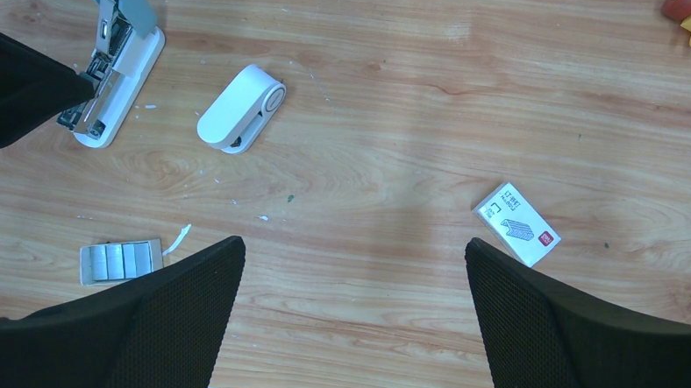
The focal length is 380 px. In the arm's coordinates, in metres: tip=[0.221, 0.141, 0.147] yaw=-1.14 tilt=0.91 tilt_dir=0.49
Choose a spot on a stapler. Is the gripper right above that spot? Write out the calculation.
Stapler: pixel (130, 39)
Going straight down, the gripper lands at: (374, 228)
Offset right in the image: about -0.171 m
Offset up in the image: about 0.135 m
Image right, in the arm's axes = (cos(yaw), sin(yaw)) = (cos(-1.14), sin(-1.14)) = (0.418, -0.909)
Image up, in the arm's axes = (-sin(yaw), cos(yaw)) = (0.909, 0.418)
Move = offset right * image right + offset up * image up = -0.171 * (0.418, -0.909) + 0.135 * (0.909, 0.418) = (0.051, 0.212) m
Goal = tip + move = (0.221, 0.141) + (0.051, 0.212) = (0.272, 0.353) m
Length of the move = sqrt(0.051^2 + 0.212^2) = 0.218 m
Lined up (within 0.02 m)? 0.218 >= 0.02, so no
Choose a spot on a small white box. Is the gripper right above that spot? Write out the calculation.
Small white box: pixel (520, 228)
Going straight down, the gripper lands at: (374, 228)
Offset right in the image: about 0.101 m
Offset up in the image: about 0.002 m
Image right, in the arm's axes = (cos(yaw), sin(yaw)) = (cos(-1.14), sin(-1.14)) = (0.418, -0.909)
Image up, in the arm's axes = (-sin(yaw), cos(yaw)) = (0.909, 0.418)
Move = offset right * image right + offset up * image up = 0.101 * (0.418, -0.909) + 0.002 * (0.909, 0.418) = (0.044, -0.091) m
Goal = tip + move = (0.221, 0.141) + (0.044, -0.091) = (0.265, 0.050) m
Length of the move = sqrt(0.044^2 + (-0.091)^2) = 0.101 m
Lined up (within 0.02 m)? 0.101 >= 0.02, so no
